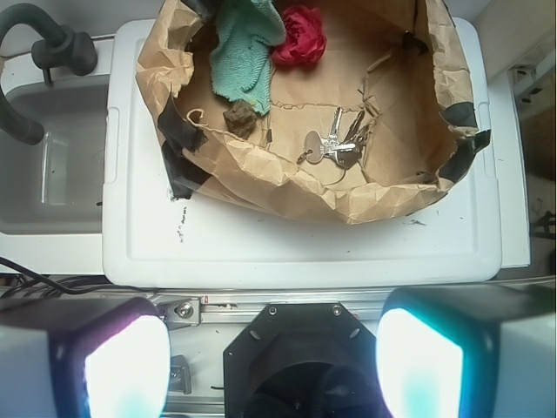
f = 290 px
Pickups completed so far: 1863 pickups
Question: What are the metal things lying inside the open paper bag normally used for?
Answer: They are keys, normally used for opening and locking locks.

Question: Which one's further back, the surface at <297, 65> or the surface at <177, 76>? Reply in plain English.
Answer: That's the surface at <297, 65>.

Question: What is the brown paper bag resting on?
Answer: A white lid-like board

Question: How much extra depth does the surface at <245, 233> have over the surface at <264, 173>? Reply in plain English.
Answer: I'd say 4.1 in.

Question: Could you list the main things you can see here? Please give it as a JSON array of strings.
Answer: ["brown paper bag", "keys", "teal cloth", "crumpled red object", "small brown lump", "black tape", "white lid or board", "grey sink", "dark faucet", "gripper fingers"]

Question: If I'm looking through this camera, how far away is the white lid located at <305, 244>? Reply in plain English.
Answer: That's 11.2 in.

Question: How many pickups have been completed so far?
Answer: 1863 pickups

